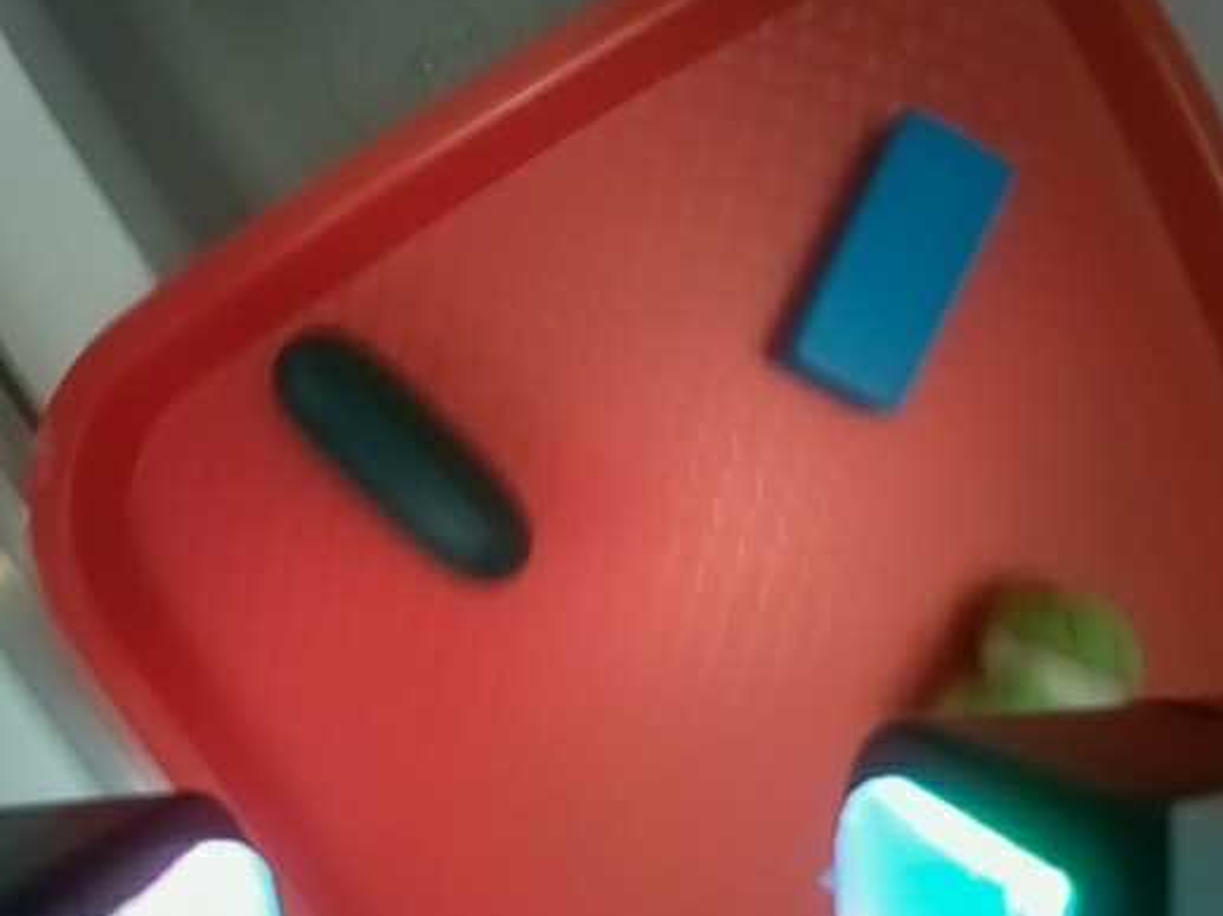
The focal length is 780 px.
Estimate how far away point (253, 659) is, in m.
0.193
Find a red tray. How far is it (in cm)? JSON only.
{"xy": [539, 801], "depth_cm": 20.0}
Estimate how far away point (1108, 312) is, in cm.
18.6
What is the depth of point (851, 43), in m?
0.176
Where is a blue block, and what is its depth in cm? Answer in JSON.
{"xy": [917, 230], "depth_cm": 17.0}
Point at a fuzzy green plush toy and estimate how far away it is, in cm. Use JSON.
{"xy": [1058, 650], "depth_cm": 16.7}
